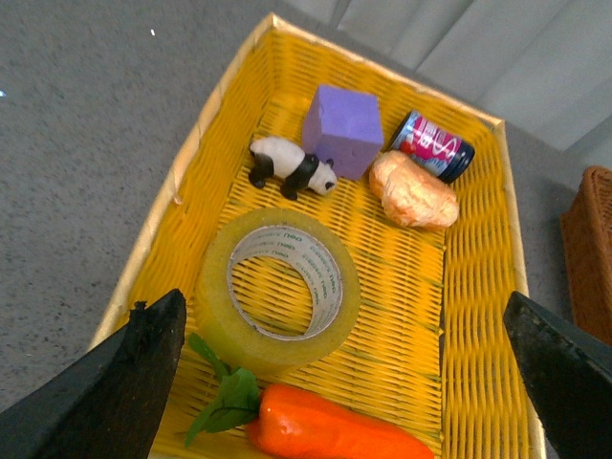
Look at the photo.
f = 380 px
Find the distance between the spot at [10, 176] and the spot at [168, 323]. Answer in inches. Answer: 10.7
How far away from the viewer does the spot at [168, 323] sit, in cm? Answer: 8.8
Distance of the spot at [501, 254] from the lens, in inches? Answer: 13.2
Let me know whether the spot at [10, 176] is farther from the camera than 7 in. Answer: Yes
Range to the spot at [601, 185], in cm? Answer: 45.5
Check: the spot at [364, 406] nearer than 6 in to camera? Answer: No
